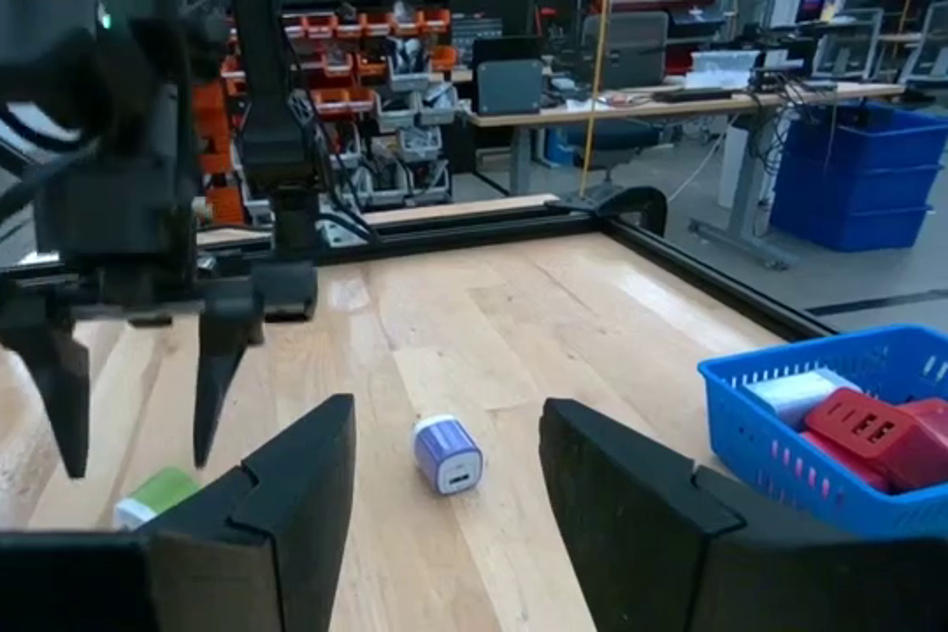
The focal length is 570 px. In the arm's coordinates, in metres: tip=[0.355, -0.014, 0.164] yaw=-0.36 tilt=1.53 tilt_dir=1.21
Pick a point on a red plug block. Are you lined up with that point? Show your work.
Red plug block: at (882, 430)
Going straight down, the gripper lands: below the image
Offset right in the image ≈ 0.207 m
Offset up in the image ≈ 0.124 m
Image right, in the arm's axes = (cos(yaw), sin(yaw)) = (cos(-0.36), sin(-0.36)) = (0.936, -0.352)
Image up, in the arm's axes = (-sin(yaw), cos(yaw)) = (0.352, 0.936)
Move = offset right · image right + offset up · image up = 0.207 · (0.936, -0.352) + 0.124 · (0.352, 0.936) = (0.237, 0.043) m
New position = tip + move = (0.355, -0.014) + (0.237, 0.043) = (0.592, 0.029) m
Distance to move = √(0.237² + 0.043²) = 0.241 m
Lined up (within 0.02 m)? 0.241 ≥ 0.02, so no
